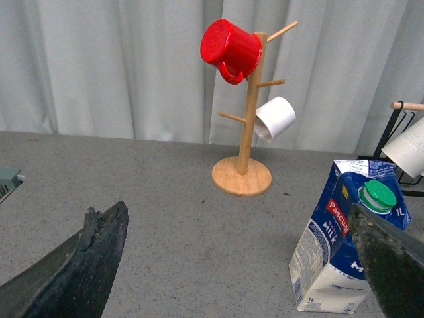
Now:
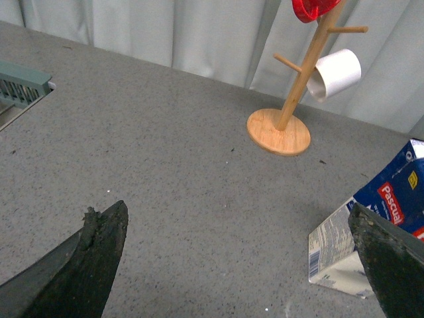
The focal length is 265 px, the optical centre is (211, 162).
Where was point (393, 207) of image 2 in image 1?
[341, 219]
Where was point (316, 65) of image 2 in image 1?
[256, 114]
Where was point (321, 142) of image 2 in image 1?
[282, 176]
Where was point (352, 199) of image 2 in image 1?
[311, 221]
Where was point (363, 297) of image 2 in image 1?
[351, 312]
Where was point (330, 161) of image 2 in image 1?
[293, 192]
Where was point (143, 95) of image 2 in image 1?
[111, 169]
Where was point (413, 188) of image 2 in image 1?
[347, 198]
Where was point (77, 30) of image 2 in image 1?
[41, 123]
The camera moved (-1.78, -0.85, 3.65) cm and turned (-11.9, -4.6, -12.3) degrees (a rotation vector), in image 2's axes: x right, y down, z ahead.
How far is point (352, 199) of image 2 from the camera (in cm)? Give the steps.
Same point in image 1: (311, 221)
Lens distortion: small
Without the rotation = (311, 221) rotated by (11.9, 4.6, 12.3) degrees = (323, 188)
Parallax in x = 323 - 352 = -29 px
Pixels from centre = 323 - 211 = 112 px
Depth = (focal length * move right - pixels from centre * move ahead) / parallax = (265 * (-1.78) - 112 * 3.65) / (-29) = (-471.7 - 408.8) / (-29) = -880.5 / (-29) = 30.4 cm
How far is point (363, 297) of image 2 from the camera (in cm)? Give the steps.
Same point in image 1: (351, 312)
Lens distortion: small
Without the rotation = (351, 312) rotated by (11.9, 4.6, 12.3) degrees = (335, 277)
Parallax in x = 335 - 363 = -28 px
Pixels from centre = 335 - 211 = 124 px
Depth = (focal length * move right - pixels from centre * move ahead) / parallax = (265 * (-1.78) - 124 * 3.65) / (-28) = (-471.7 - 452.6) / (-28) = -924.3 / (-28) = 33.0 cm
